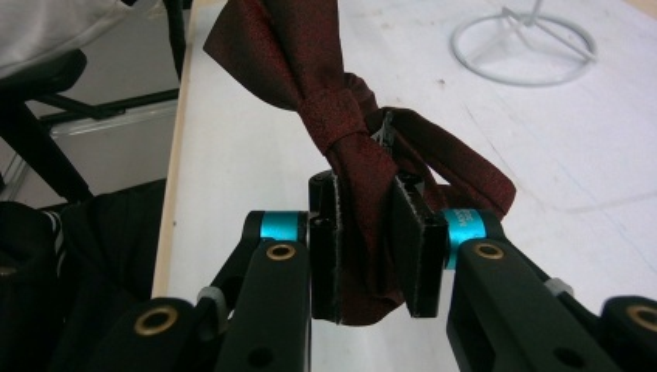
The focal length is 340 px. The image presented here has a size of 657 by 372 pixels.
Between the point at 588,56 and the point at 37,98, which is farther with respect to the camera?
the point at 37,98

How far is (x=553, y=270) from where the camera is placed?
207 millimetres

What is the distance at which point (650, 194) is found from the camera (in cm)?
23.1

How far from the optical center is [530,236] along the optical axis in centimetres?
22.3

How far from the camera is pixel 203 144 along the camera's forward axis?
1.040 feet

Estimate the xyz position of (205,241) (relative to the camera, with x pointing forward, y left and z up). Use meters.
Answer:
(0.251, 0.092, -0.042)

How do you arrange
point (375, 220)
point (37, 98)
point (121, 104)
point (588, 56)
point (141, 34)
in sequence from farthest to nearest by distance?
1. point (141, 34)
2. point (121, 104)
3. point (37, 98)
4. point (588, 56)
5. point (375, 220)

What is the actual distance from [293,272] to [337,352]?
0.506 feet

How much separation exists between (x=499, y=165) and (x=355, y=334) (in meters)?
0.169

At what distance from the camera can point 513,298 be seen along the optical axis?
56 mm

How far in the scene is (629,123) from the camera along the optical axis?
0.893 ft

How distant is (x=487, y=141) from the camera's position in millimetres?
277

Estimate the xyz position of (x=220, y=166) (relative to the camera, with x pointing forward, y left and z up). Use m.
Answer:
(0.296, 0.094, 0.016)

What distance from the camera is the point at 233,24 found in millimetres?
105

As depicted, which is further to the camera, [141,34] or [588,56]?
[141,34]

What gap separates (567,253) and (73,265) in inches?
18.94

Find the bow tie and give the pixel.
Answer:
[341,140]

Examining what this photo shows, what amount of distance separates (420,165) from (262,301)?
7.1 cm
